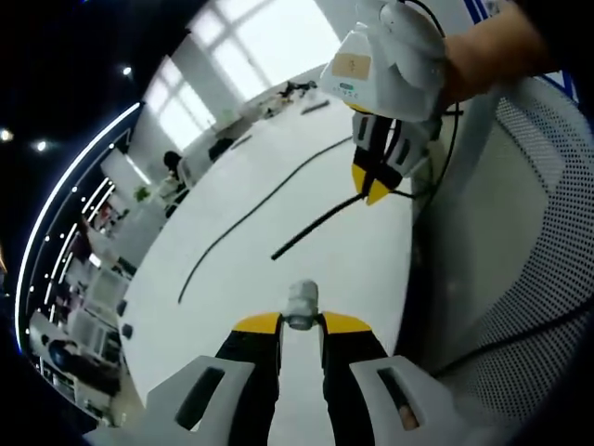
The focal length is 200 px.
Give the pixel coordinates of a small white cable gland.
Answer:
(302,303)

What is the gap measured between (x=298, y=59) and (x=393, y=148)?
2253mm

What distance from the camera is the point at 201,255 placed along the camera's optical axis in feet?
1.64

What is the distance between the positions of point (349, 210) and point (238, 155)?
868 mm

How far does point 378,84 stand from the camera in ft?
0.23

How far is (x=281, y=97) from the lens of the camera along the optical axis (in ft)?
4.34

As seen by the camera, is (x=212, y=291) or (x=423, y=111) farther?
(x=212, y=291)

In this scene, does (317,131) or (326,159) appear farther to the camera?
(317,131)

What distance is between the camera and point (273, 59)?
161.7cm

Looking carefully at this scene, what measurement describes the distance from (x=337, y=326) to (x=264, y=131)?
1225mm

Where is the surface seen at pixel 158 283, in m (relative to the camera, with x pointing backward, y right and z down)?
(-0.544, -0.508, 0.210)

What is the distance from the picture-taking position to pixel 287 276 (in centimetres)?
32.0

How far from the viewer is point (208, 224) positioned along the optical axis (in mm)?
606

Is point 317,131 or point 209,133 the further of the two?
point 209,133

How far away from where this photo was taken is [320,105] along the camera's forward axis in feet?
2.94

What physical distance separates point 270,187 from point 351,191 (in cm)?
26.0

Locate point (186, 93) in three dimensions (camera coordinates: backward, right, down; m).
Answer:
(-2.175, -1.792, -2.063)

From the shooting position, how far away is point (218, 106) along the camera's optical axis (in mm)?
2297
